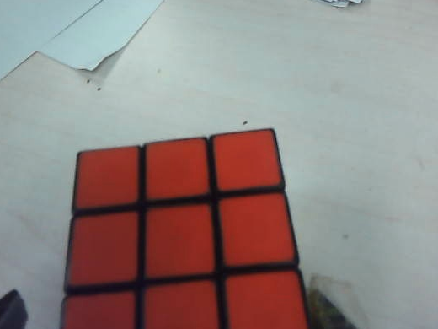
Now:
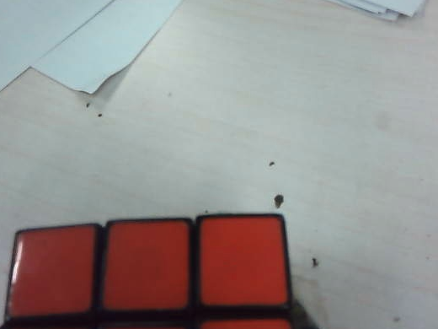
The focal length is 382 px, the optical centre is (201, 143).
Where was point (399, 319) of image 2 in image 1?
[347, 235]
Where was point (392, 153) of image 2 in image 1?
[342, 110]
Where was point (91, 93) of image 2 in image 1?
[91, 70]
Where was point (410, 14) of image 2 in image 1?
[358, 2]
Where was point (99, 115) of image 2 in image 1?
[98, 89]
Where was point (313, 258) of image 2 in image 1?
hidden
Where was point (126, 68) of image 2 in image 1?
[121, 50]
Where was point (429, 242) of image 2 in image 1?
[371, 177]
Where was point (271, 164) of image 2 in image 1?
[245, 122]
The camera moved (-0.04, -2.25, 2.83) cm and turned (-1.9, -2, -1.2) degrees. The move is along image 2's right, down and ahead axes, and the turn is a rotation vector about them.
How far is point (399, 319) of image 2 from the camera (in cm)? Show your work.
In image 1: (347, 235)
Lens distortion: small
Without the rotation = (347, 235) rotated by (1.9, 2, 1.2) degrees = (359, 226)
Parallax in y = 226 − 319 = -93 px
Pixels from centre = 226 − 143 = 83 px
Depth = (focal length × move down − pixels from centre × move ahead) ÷ parallax = (382 × (-2.25) − 83 × 2.83) ÷ (-93) = (-859.5 − 234.89) ÷ (-93) = -1094.39 ÷ (-93) = 11.8 cm
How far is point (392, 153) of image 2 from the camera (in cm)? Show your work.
In image 1: (342, 110)
Lens distortion: small
Without the rotation = (342, 110) rotated by (1.9, 2, 1.2) degrees = (359, 100)
Parallax in y = 100 − 153 = -53 px
Pixels from centre = 100 − 143 = -43 px
Depth = (focal length × move down − pixels from centre × move ahead) ÷ parallax = (382 × (-2.25) − (-43) × 2.83) ÷ (-53) = (-859.5 − (-121.69)) ÷ (-53) = -737.81 ÷ (-53) = 13.9 cm
